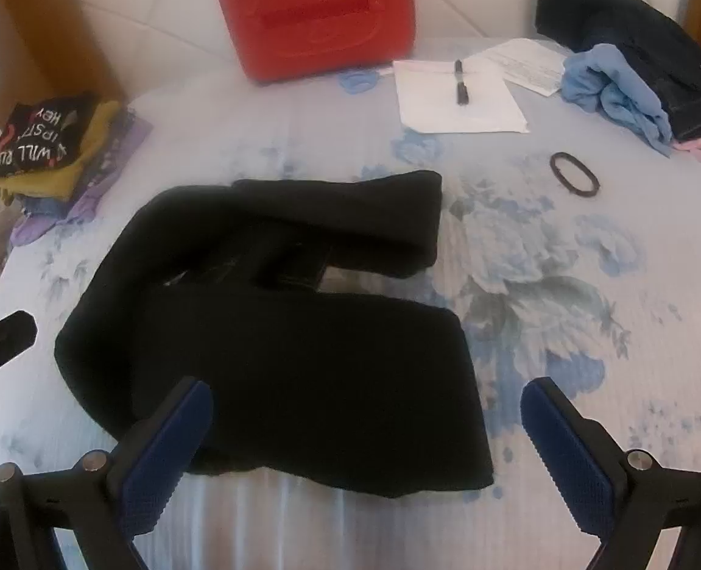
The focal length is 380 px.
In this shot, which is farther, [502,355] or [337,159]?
[337,159]

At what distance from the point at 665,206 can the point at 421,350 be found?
1.160 feet

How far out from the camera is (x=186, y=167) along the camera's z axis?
0.495m

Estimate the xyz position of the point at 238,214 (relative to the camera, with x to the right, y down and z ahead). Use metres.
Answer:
(-0.086, -0.053, 0.276)

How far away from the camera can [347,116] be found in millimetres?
484

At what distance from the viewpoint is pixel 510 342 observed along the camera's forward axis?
0.947ft

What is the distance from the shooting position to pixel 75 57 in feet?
1.961

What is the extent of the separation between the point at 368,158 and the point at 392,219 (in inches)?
6.29

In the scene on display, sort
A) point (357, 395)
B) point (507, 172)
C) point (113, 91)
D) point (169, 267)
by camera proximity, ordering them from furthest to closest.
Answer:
point (113, 91) > point (507, 172) > point (169, 267) > point (357, 395)

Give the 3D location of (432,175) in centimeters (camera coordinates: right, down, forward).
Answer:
(8.2, -10.9, 36.0)

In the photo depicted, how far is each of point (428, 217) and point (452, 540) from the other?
259 mm

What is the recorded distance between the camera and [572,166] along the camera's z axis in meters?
0.373

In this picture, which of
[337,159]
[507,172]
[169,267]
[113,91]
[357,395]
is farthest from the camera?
[113,91]

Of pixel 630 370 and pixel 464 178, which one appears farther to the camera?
pixel 464 178

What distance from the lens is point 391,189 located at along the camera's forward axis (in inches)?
13.40

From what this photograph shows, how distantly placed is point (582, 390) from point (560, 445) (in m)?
0.223

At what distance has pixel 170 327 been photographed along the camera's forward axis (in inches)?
10.10

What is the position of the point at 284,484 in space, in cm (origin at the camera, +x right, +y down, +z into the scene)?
(-5.3, 15.6, 26.3)

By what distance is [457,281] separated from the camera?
0.327m

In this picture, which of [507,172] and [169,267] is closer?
[169,267]

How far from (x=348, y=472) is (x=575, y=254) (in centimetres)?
28.0

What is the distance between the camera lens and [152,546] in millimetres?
243

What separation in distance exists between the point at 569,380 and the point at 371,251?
19.7 cm
